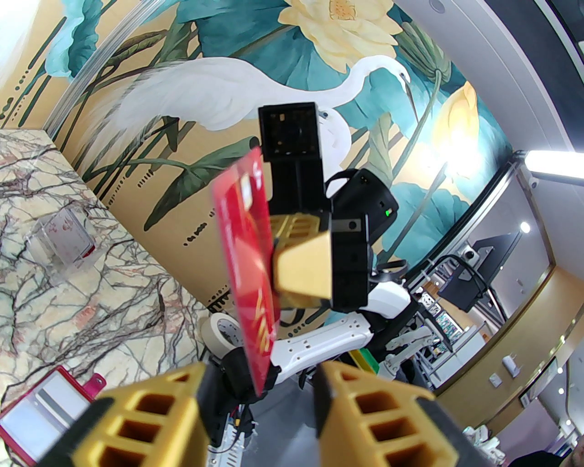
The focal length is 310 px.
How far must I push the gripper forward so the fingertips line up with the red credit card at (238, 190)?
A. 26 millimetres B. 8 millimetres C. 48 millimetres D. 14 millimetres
A

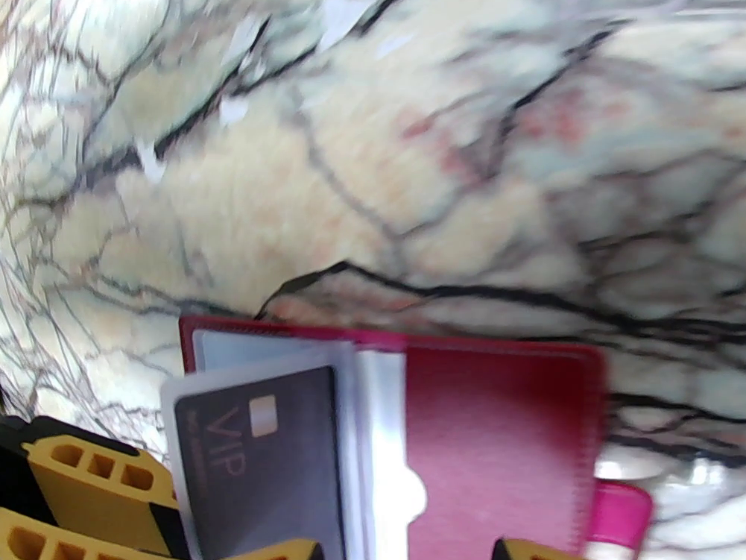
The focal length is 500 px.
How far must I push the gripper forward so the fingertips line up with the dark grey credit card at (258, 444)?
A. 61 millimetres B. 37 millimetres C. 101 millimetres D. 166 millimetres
B

